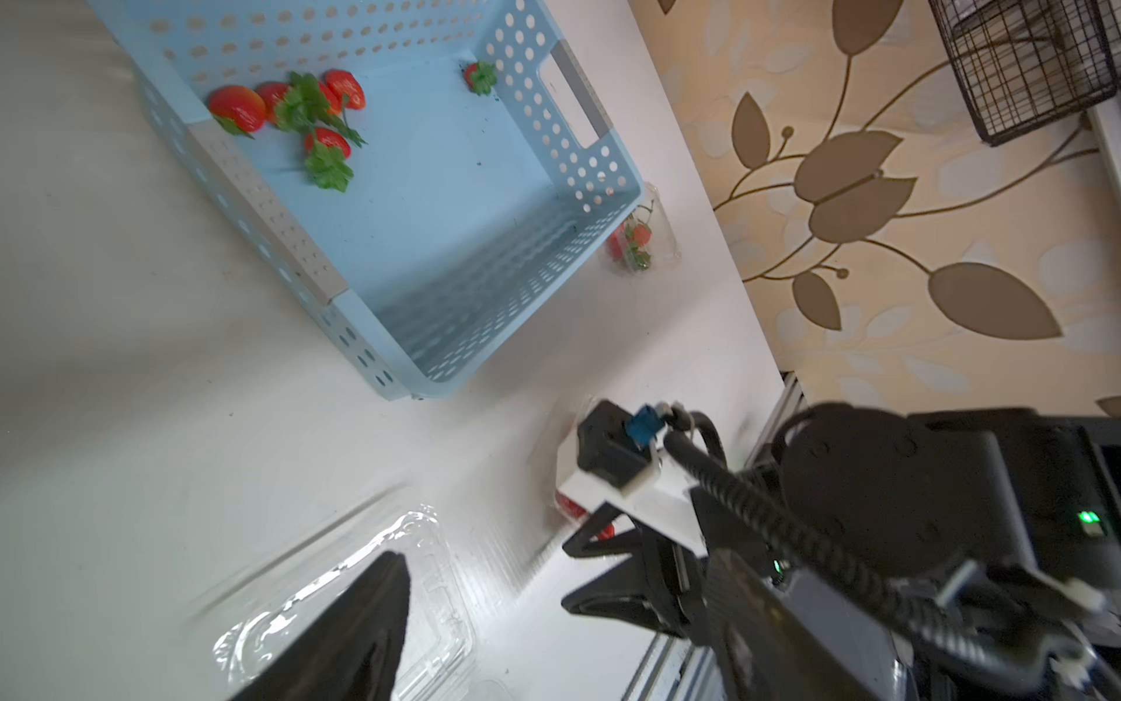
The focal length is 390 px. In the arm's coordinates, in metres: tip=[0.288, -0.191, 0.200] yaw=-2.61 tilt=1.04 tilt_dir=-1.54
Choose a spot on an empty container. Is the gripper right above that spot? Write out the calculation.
Empty container: at (437, 582)
Going straight down, the gripper lands at: (356, 540)
Gap right in the picture ≈ 0.052 m
Gap up in the picture ≈ -0.025 m
Picture right, in the arm's axes = (cos(yaw), sin(yaw)) = (cos(-2.61), sin(-2.61)) = (-0.862, -0.507)
Picture up, in the arm's axes = (-sin(yaw), cos(yaw)) = (0.507, -0.862)
Move = gap right × picture right + gap up × picture up = 0.052 × (-0.862, -0.507) + (-0.025) × (0.507, -0.862) = (-0.057, -0.005) m
Goal = tip + move = (0.288, -0.191) + (-0.057, -0.005) = (0.231, -0.196) m
Length of the move = √((-0.057)² + (-0.005)²) = 0.057 m
Lined up (within 0.02 m)? 0.057 ≥ 0.02, so no
